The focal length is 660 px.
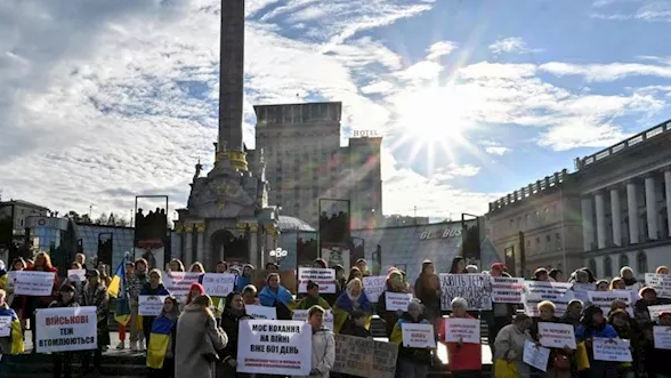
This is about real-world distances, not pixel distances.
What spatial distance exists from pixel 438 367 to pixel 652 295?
404cm

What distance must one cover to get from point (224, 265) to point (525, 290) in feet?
23.1

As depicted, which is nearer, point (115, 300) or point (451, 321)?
point (451, 321)

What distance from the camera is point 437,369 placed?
44.8 ft

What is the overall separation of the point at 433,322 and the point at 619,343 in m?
2.77

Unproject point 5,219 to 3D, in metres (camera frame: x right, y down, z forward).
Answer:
(-13.59, 1.27, 25.18)

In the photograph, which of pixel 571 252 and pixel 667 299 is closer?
pixel 667 299

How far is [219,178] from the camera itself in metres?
37.7

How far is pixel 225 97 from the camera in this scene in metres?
37.8

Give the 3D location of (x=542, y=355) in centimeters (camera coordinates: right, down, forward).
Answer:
(311, 259, 1087)

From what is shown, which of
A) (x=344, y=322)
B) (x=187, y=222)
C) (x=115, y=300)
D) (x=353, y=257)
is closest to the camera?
(x=344, y=322)

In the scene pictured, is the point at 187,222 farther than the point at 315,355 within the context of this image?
Yes

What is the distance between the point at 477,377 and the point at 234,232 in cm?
2819

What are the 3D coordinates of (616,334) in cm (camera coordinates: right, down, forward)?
(437, 233, 1142)

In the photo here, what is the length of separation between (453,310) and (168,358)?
15.1ft

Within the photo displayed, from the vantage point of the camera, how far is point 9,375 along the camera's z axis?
449 inches

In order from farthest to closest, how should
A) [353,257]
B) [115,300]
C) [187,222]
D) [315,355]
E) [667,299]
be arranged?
[187,222]
[353,257]
[667,299]
[115,300]
[315,355]

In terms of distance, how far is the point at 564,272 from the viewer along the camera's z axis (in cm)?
7788

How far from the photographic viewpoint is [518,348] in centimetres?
1076

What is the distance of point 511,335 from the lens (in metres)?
10.8

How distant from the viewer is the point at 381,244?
147 ft

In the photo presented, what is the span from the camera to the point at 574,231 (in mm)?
77255

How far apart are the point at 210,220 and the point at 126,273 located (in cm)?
2257
